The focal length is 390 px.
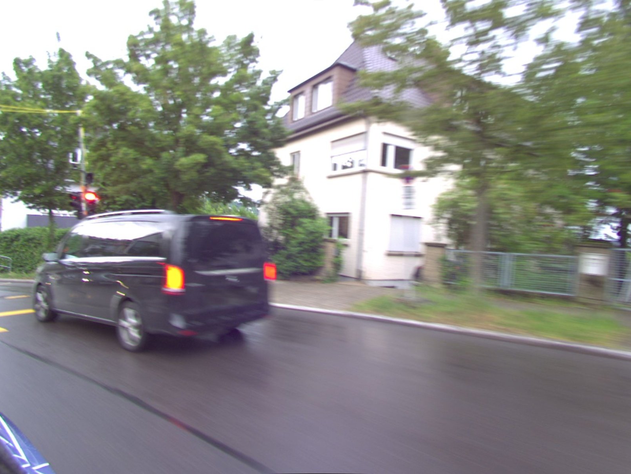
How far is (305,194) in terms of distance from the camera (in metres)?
15.2

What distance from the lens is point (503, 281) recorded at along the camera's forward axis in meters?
11.4

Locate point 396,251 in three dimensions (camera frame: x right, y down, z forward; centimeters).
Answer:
(318, 56, 1546)

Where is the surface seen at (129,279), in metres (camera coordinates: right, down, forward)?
(-2.38, 0.53, 5.07)

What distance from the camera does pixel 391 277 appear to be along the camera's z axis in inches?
601

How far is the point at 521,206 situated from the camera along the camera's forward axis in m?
11.8

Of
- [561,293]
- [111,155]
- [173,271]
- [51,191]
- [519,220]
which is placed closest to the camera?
[173,271]

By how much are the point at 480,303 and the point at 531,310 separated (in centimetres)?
125

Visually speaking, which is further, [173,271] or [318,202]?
[318,202]

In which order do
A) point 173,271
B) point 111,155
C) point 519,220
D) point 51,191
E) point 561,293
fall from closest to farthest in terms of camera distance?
point 173,271, point 561,293, point 519,220, point 111,155, point 51,191

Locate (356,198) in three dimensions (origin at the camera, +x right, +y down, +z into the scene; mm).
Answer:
(1580, -1433, 15165)

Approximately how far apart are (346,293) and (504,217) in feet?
17.0

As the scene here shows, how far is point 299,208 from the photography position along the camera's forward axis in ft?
47.9

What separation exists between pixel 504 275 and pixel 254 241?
28.8 ft

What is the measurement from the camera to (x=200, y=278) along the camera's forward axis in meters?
5.01

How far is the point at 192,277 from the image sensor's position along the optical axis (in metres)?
4.91

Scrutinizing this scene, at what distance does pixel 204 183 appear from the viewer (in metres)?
12.0

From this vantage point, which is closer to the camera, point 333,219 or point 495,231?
point 495,231

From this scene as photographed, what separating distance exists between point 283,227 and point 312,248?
64.9 inches

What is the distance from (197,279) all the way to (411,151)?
41.8ft

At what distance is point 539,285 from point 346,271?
6.93m

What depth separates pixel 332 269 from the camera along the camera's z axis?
1376cm
